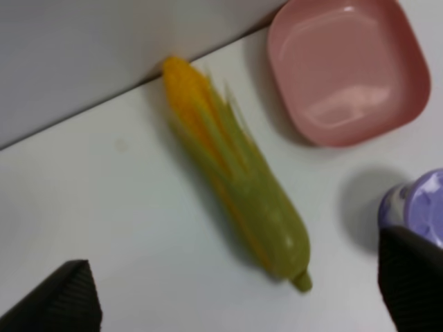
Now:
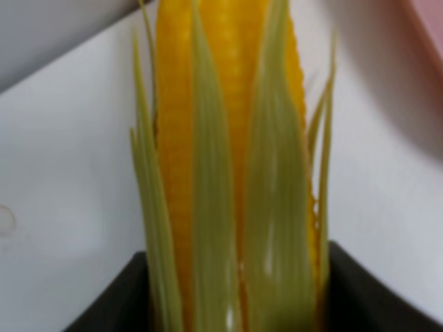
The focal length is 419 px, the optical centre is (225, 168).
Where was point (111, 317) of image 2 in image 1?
on the gripper
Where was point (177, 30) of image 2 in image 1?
[191, 103]
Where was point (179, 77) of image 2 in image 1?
[190, 119]
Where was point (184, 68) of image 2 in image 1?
[192, 116]
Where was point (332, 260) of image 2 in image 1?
on the gripper
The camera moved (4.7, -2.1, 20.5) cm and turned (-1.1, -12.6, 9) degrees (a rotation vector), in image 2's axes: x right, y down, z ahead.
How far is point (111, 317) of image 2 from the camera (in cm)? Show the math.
Same point in image 1: it moves with the camera, so can't triangulate
Depth ≈ 8.7 cm
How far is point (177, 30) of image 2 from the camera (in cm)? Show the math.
Same point in image 1: (191, 103)
Lens distortion: small
Corrected for the turn = (191, 103) rotated by (1.1, 12.6, -9) degrees = (273, 93)
Parallax in x = 273 − 177 = 96 px
Pixels from centre = 273 − 225 = 48 px
Depth = (focal length × move right − pixels from centre × move ahead) ÷ parallax = (419 × 4.7 − 48 × 20.5) ÷ 96 = (1969.3 − 984) ÷ 96 = 985.3 ÷ 96 = 10.3 cm
